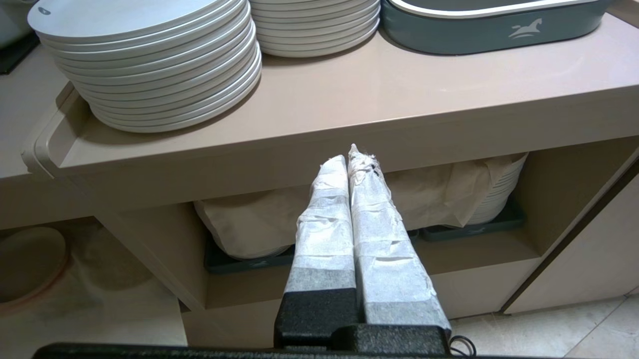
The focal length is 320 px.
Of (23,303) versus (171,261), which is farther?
(23,303)

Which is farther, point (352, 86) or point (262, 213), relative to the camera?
point (262, 213)

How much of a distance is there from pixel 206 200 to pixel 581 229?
79.5 cm

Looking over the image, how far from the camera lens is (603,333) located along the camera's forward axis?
39.16 inches

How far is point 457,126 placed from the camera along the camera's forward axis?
0.398m

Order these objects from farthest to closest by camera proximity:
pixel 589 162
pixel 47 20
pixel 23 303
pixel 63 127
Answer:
pixel 23 303 → pixel 589 162 → pixel 63 127 → pixel 47 20

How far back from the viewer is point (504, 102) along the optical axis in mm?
385

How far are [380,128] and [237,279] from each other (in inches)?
22.37

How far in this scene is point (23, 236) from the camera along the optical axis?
80.0 centimetres

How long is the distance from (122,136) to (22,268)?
0.659 m

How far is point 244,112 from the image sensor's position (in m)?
0.408

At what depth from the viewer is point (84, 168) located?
14.49 inches

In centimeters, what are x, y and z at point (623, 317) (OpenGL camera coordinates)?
(96.6, -43.6, -101.8)

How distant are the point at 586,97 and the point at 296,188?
1.546 ft

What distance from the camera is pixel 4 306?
679mm

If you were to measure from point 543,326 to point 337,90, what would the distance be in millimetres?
1088

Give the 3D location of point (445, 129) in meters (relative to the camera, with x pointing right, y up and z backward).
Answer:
(0.154, 0.065, -0.399)

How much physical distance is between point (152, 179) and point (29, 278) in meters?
0.630

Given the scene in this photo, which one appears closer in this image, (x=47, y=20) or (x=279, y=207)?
(x=47, y=20)

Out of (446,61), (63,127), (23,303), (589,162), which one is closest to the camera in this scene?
(63,127)

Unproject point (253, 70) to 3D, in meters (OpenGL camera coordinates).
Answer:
(-0.091, 0.148, -0.423)

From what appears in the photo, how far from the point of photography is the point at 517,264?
2.560 ft

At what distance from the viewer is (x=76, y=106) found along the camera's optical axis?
0.416m
